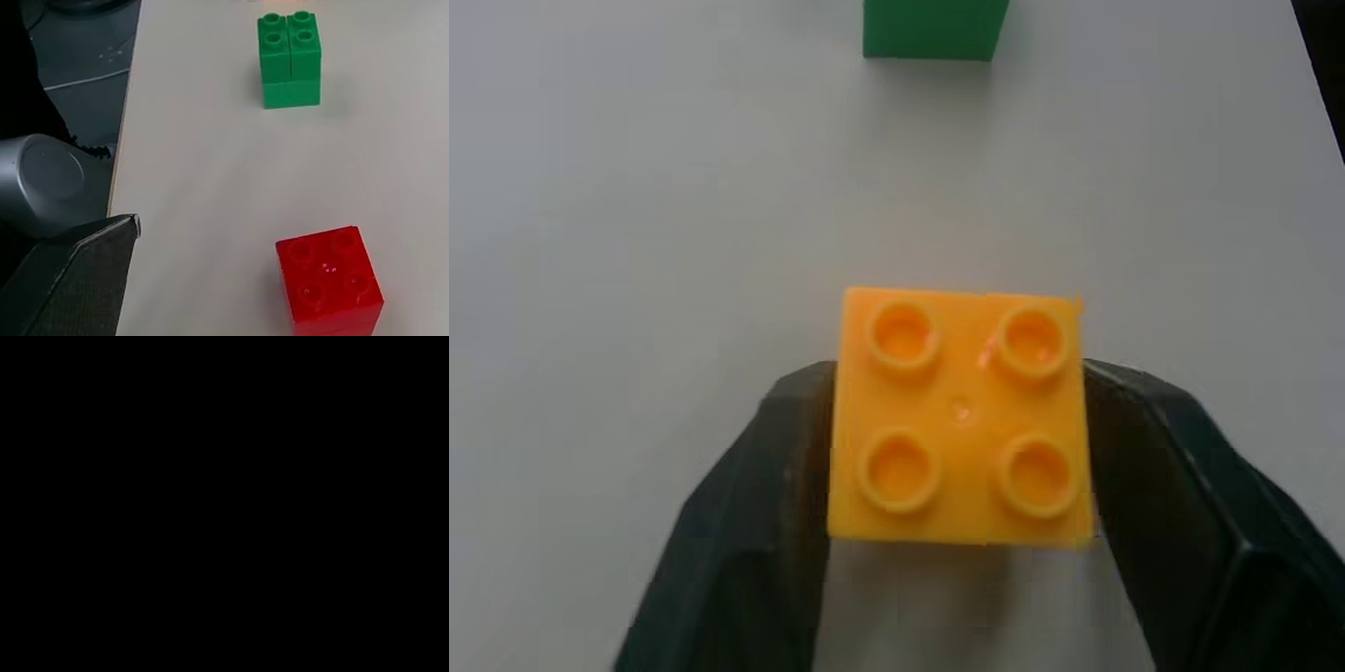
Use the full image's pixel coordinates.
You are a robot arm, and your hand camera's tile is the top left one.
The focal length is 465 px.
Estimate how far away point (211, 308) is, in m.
0.185
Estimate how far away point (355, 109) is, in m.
0.246
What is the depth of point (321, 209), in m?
0.210
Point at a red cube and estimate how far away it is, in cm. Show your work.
Position in the image: (331, 288)
Edges: (287, 297), (376, 278)
Size in the image = √((376 - 287)² + (297 - 278)²) = 91 px
Real size ≈ 2.9 cm
Depth = focal length · real size / size in the image = 465 · 2.9 / 91 = 14.8 cm
